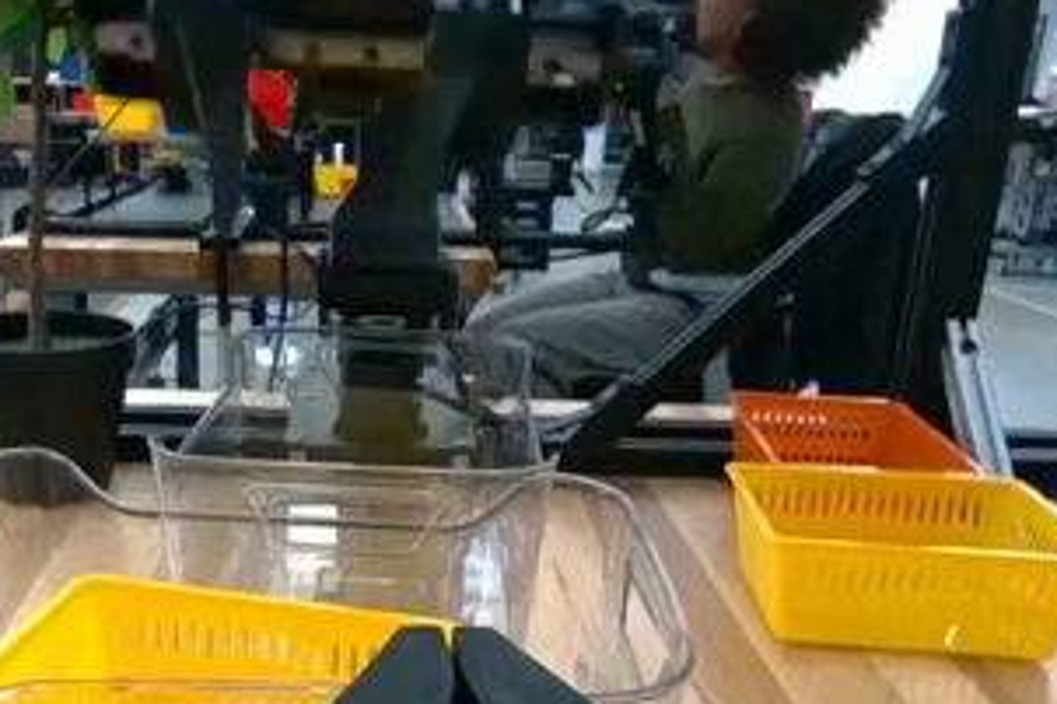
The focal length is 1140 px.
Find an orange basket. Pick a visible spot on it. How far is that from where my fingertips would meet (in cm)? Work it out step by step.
Where the fingertips would meet: pixel (467, 685), depth: about 11.0 cm
Orange basket: pixel (792, 429), depth: about 72.1 cm
Forward = object depth - fingertip depth = 72.1 - 11.0 = 61.1 cm
Right of the fingertips: about 26.4 cm
Down from the fingertips: about -5.6 cm
Straight-line distance = sqrt(forward^2 + right^2 + down^2) = sqrt(61.1^2 + 26.4^2 + (-5.6)^2) = 66.8 cm
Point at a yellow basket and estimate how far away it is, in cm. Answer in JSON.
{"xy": [901, 562], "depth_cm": 52.6}
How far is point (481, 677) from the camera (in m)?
0.091
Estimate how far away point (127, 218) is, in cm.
209.9
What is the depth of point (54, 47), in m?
0.634
